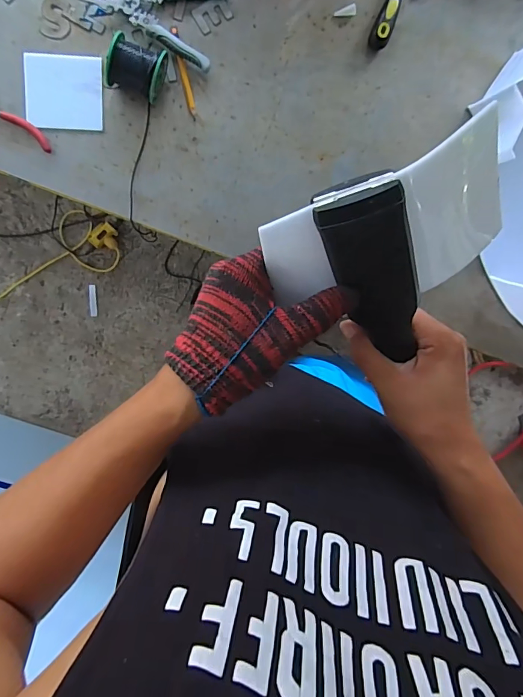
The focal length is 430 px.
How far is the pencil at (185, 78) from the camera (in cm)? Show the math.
Opposite edges: (172, 26), (195, 119)
Actual size across the line of sight ≈ 14.1 cm
Size in the image = sqrt((195 - 172)^2 + (119 - 26)^2) = 96 px
Depth = focal length * actual size / size in the image = 430 * 14.1 / 96 = 63.2 cm
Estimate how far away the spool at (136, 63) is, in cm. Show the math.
Opposite edges: (106, 56), (165, 79)
Actual size across the line of sight ≈ 8.9 cm
Size in the image = sqrt((165 - 106)^2 + (79 - 56)^2) = 63 px
Depth = focal length * actual size / size in the image = 430 * 8.9 / 63 = 60.7 cm
